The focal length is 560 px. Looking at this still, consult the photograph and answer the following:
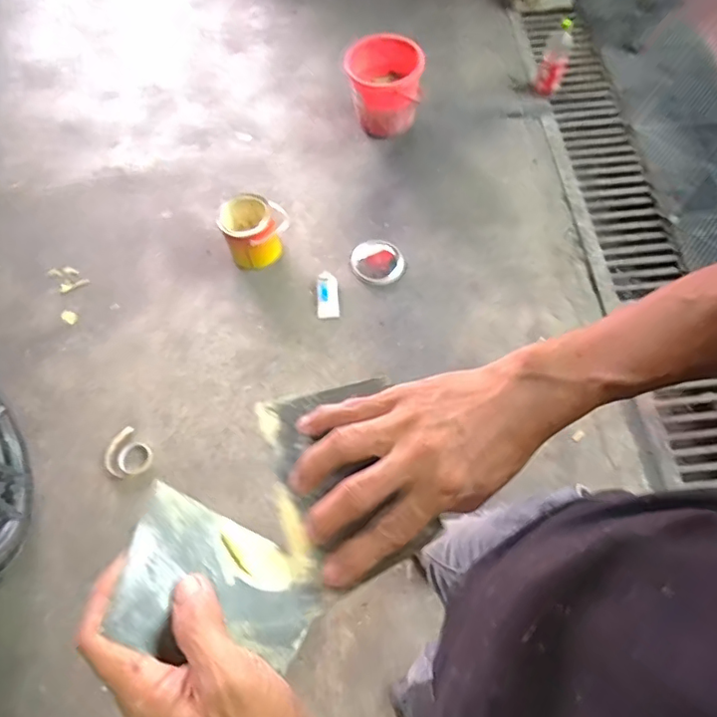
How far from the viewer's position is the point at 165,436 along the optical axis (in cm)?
146.6

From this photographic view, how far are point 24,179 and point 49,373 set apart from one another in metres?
0.733

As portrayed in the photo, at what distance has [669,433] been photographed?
147.2cm

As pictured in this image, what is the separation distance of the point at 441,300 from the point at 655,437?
0.675 meters

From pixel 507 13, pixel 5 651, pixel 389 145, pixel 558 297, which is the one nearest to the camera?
pixel 5 651

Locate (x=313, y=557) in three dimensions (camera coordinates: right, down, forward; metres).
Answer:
(-0.029, 0.125, 0.354)

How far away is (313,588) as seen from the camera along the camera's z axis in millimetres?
345

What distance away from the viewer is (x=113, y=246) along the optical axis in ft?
5.759

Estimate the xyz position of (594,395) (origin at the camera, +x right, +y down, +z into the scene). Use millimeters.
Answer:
(144, 23, 344)

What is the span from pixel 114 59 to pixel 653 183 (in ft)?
6.375

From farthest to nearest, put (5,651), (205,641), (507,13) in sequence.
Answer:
(507,13)
(5,651)
(205,641)

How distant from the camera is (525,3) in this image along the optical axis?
211.2 centimetres

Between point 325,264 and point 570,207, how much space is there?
81.0cm

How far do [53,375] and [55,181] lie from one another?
2.310ft

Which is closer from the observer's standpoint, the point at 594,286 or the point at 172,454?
the point at 172,454

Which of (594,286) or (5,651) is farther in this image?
(594,286)

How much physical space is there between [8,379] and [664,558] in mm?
1676

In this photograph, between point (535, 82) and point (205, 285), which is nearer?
point (205, 285)

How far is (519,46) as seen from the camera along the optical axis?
206.0 centimetres

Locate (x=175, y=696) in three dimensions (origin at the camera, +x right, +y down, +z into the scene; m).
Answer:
(-0.088, 0.163, 0.270)

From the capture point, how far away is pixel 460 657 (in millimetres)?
401

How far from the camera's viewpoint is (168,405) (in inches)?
61.89

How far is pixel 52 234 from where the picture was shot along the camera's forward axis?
5.709 feet
